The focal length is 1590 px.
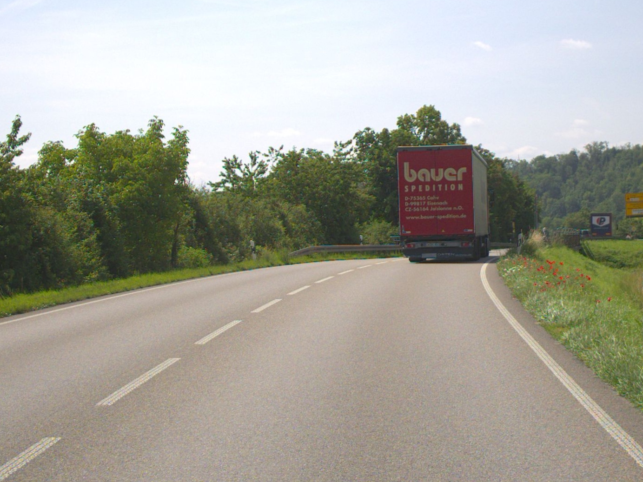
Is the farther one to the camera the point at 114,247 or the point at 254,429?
the point at 114,247

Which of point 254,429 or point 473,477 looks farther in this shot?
point 254,429

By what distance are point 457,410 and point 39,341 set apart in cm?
863

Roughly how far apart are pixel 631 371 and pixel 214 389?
3635mm

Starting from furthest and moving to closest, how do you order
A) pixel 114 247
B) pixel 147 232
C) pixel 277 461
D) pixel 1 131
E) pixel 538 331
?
1. pixel 147 232
2. pixel 114 247
3. pixel 1 131
4. pixel 538 331
5. pixel 277 461

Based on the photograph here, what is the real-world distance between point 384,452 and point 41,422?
287 centimetres

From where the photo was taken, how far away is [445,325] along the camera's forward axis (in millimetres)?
21317

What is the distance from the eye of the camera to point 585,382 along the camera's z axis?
47.0ft

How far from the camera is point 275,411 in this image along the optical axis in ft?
39.9

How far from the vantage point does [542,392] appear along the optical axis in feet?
44.1

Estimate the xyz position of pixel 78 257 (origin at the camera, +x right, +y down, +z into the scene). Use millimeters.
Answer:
(-6262, 415, 41240)

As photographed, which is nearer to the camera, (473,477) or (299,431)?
(473,477)

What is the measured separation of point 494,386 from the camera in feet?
45.6

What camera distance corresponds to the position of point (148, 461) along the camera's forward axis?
9.81 meters

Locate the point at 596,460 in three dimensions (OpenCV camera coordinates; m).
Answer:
(1.70, 1.35, 9.80)

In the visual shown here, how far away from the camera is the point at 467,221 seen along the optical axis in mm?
52856

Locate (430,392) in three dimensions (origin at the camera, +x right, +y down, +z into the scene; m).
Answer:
(0.92, 1.27, 13.41)

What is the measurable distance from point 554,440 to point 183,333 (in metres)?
10.0

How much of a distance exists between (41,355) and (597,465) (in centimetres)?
906

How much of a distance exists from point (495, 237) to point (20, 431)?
5327 centimetres

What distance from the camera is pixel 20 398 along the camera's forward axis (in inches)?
518

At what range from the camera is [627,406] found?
1258 cm

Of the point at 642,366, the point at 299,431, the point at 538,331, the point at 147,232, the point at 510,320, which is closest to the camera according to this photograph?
the point at 299,431
